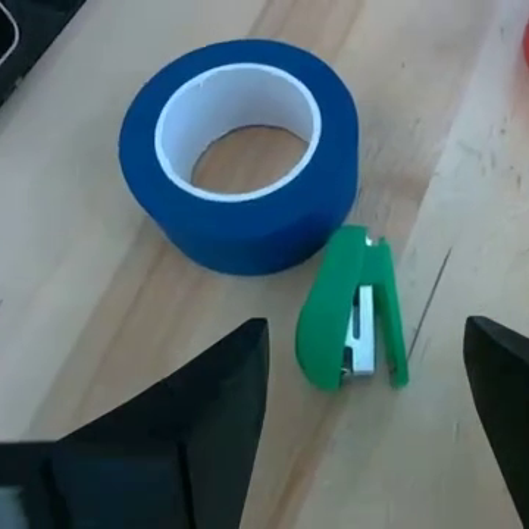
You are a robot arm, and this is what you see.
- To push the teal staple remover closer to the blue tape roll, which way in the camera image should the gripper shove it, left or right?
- Left.
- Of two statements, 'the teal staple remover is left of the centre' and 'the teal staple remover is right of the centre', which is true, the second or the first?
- The second.
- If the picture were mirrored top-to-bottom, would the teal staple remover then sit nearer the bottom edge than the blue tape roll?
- No.
